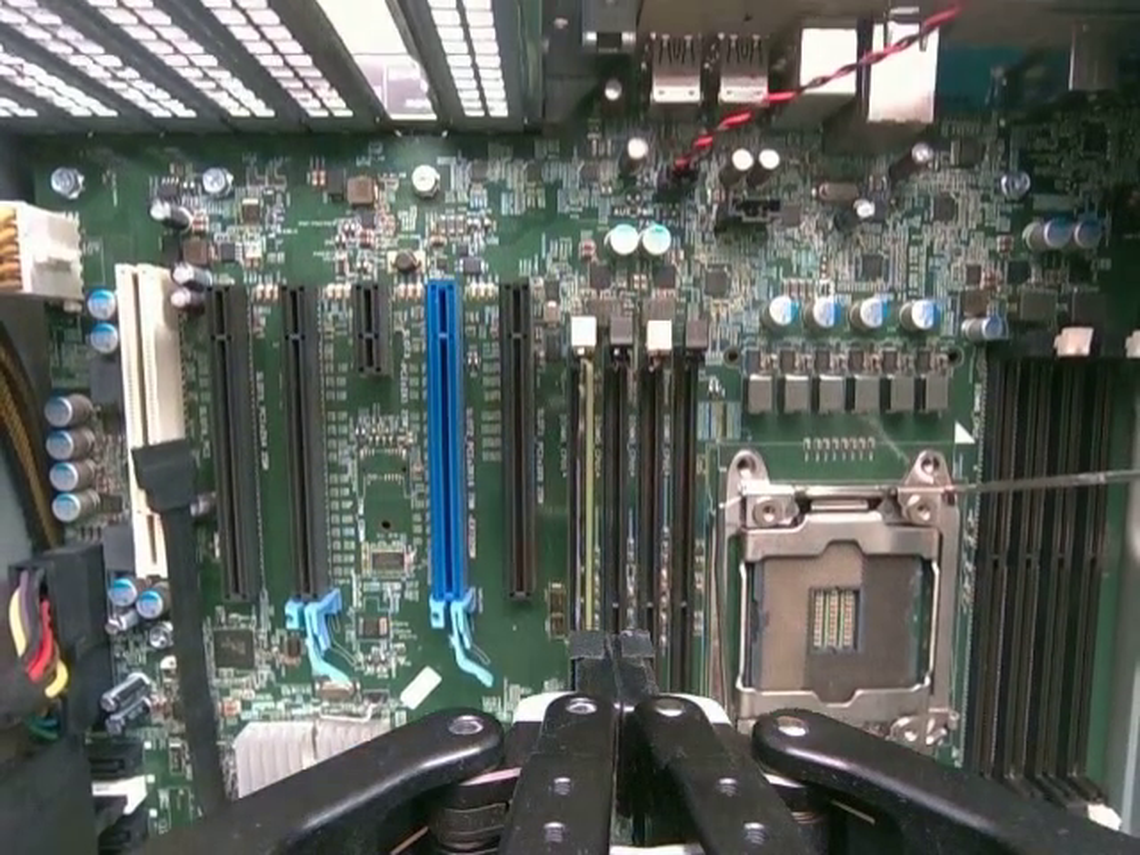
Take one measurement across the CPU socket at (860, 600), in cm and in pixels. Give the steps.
Real size ~ 6.8 cm
Edges: (740, 600), (955, 600)
Apparent size = 955 - 740 = 215 px
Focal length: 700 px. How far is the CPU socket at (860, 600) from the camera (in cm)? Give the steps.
Distance = focal length * real size / apparent size = 700 * 6.8 / 215 = 22.1 cm
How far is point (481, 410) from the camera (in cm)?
20.7
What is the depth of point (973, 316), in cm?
20.7
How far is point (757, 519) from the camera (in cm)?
20.5
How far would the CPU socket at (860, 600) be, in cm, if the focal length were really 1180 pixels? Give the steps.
Distance = focal length * real size / apparent size = 1180 * 6.8 / 215 = 37.3 cm
